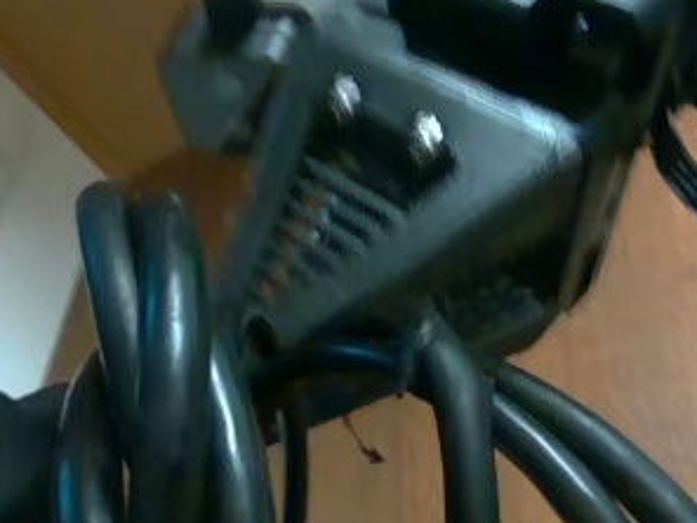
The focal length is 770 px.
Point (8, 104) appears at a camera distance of 87 cm.
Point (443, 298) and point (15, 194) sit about 79 cm from each other.
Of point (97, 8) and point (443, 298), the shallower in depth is point (443, 298).
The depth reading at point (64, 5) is 83 cm.
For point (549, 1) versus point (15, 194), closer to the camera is point (549, 1).
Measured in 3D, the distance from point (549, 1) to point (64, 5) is 81 cm.
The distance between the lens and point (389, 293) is 15 cm.
